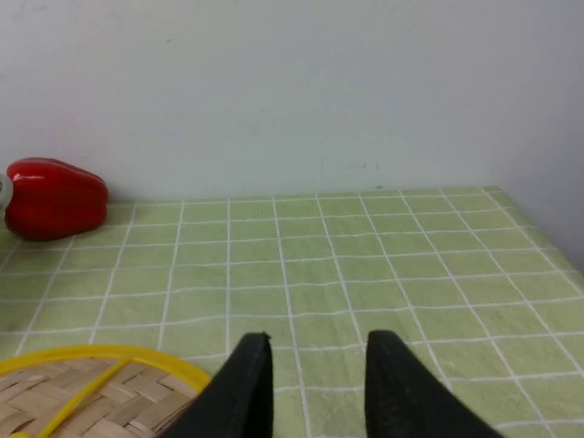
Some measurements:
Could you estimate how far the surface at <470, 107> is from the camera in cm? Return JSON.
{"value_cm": 58.8}
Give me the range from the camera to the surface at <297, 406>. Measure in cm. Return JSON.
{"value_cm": 34.2}
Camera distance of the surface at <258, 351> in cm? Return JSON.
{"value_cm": 10.3}
